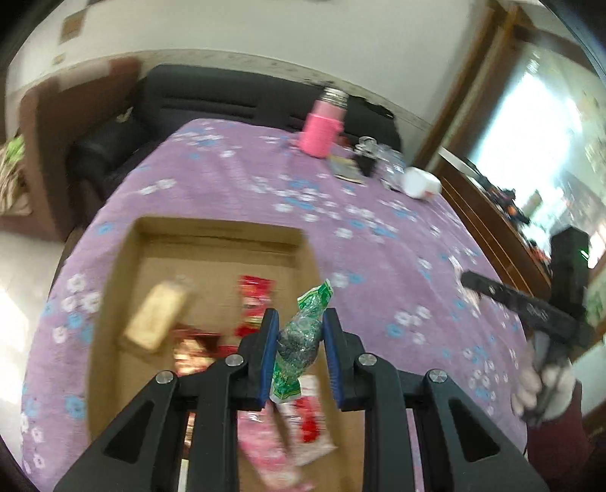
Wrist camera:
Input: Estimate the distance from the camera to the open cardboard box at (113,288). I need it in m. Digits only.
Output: 0.160
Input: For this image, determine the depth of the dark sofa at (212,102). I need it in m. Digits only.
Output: 1.120
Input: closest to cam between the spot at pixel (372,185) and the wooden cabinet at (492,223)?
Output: spot at pixel (372,185)
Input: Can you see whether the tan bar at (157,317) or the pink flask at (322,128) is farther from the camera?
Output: pink flask
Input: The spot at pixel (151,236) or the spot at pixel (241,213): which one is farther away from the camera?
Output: spot at pixel (241,213)
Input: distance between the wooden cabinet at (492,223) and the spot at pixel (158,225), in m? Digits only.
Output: 1.344
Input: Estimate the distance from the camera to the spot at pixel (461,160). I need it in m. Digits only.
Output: 1.239
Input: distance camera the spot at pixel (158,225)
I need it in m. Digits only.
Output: 0.226
